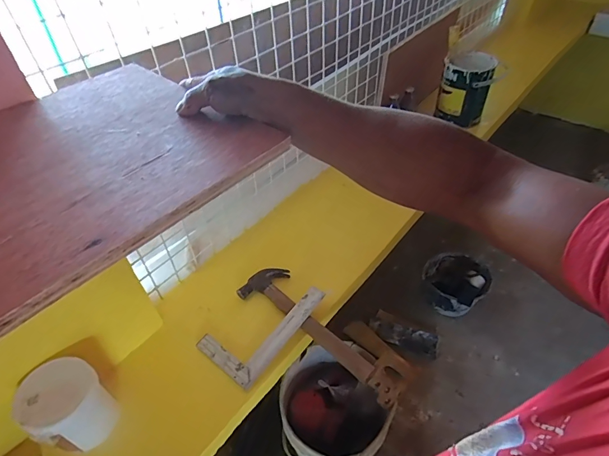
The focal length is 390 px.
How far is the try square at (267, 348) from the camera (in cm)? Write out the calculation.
Edge pixels: (315, 287), (236, 383)
Physical span parallel to the image plane ≈ 26.8 cm
Span in the image = √((315 − 236)² + (383 − 287)²) = 124 px
Distance = focal length × physical span / span in the image = 390 × 26.8 / 124 = 84.3 cm
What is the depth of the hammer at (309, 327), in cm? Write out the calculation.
Edge pixels: (245, 284), (373, 371)
Physical span parallel to the image plane ≈ 33.7 cm
Span in the image = √((373 − 245)² + (371 − 284)²) = 155 px
Distance = focal length × physical span / span in the image = 390 × 33.7 / 155 = 84.8 cm
